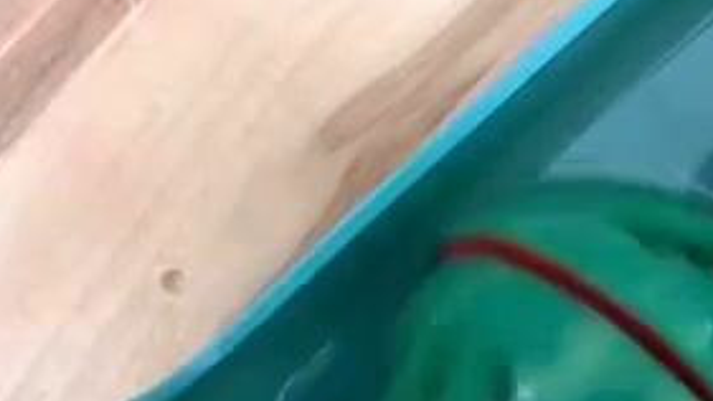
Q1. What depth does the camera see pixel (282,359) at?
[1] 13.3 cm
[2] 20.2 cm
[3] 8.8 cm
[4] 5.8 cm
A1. 1

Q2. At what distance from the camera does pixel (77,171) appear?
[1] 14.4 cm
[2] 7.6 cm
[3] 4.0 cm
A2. 1

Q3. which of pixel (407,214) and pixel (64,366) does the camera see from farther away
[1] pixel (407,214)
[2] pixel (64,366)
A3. 2

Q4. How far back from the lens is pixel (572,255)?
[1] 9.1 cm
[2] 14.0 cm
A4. 1

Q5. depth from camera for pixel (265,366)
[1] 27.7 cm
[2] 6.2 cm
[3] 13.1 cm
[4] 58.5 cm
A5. 3

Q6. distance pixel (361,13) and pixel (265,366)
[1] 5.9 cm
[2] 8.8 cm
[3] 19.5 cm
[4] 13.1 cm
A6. 1

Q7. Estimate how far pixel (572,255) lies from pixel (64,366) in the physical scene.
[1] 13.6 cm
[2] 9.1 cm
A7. 2

